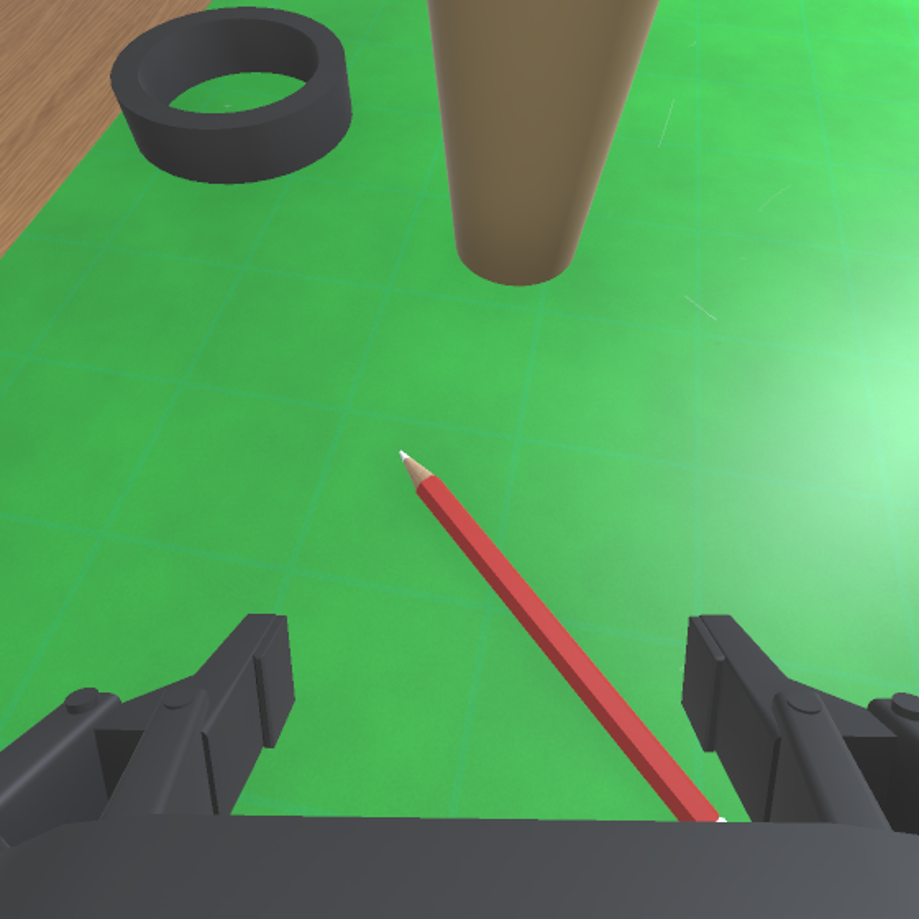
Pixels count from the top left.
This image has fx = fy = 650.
Compute the distance along the gripper's forward axis from the finger tips to the cup at column 530, row 122. A rough figure will do.
The cup at column 530, row 122 is 9 cm ahead.
Operator question: how far should I jog the arm left/right and up/down to center on the roll of tape at column 235, row 135? A rough figure will do.
Just 10 cm left and 13 cm up.
How does the arm need to move the fingertips, in the gripper frame, to reach the spot at column 388, row 693? A rough figure will do.
Should be 2 cm left, 3 cm down and 3 cm forward.
lateral/vertical alignment correction for the cup at column 530, row 122
A rough figure will do.
Just 1 cm right and 11 cm up.
